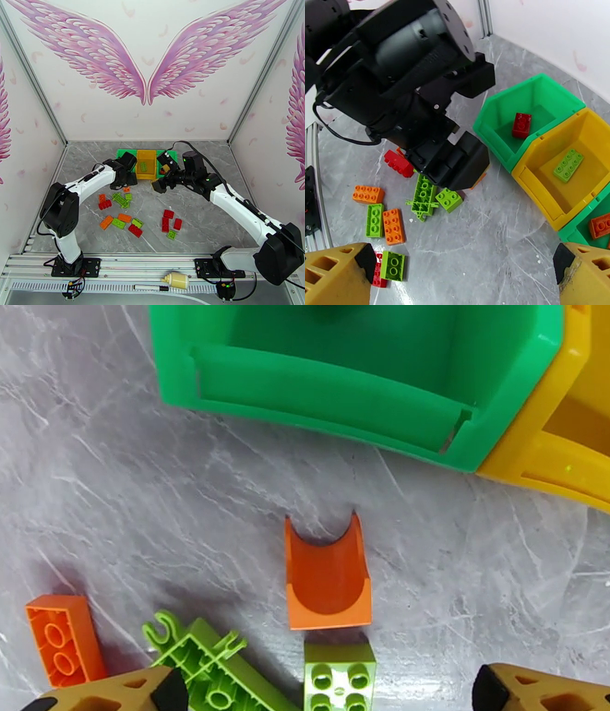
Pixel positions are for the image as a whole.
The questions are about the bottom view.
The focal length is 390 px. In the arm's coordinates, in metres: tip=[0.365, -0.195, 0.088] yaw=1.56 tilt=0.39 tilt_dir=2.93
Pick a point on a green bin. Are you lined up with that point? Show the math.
Green bin: pixel (343, 399)
Going straight down, the gripper lands at: (326, 615)
Error right in the picture: about 0.005 m
Error up in the picture: about 0.078 m
Picture right, in the arm's axes = (cos(yaw), sin(yaw)) = (cos(1.56), sin(1.56)) = (0.011, 1.000)
Picture up, in the arm's axes = (-sin(yaw), cos(yaw)) = (-1.000, 0.011)
Move = error right * picture right + error up * picture up = 0.005 * (0.011, 1.000) + 0.078 * (-1.000, 0.011) = (-0.078, 0.006) m
Target = tip + move = (0.365, -0.195) + (-0.078, 0.006) = (0.287, -0.189) m
Distance to move = sqrt((-0.078)^2 + 0.006^2) = 0.078 m
Lined up (within 0.02 m)? 0.078 >= 0.02, so no
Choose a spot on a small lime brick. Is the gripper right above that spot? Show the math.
Small lime brick: pixel (340, 678)
Going straight down, the gripper lands at: (326, 615)
Error right in the picture: about 0.007 m
Error up in the picture: about -0.036 m
Picture right, in the arm's axes = (cos(yaw), sin(yaw)) = (cos(1.56), sin(1.56)) = (0.011, 1.000)
Picture up, in the arm's axes = (-sin(yaw), cos(yaw)) = (-1.000, 0.011)
Move = error right * picture right + error up * picture up = 0.007 * (0.011, 1.000) + (-0.036) * (-1.000, 0.011) = (0.036, 0.007) m
Target = tip + move = (0.365, -0.195) + (0.036, 0.007) = (0.401, -0.188) m
Distance to move = sqrt(0.036^2 + 0.007^2) = 0.037 m
Lined up (within 0.02 m)? 0.037 >= 0.02, so no
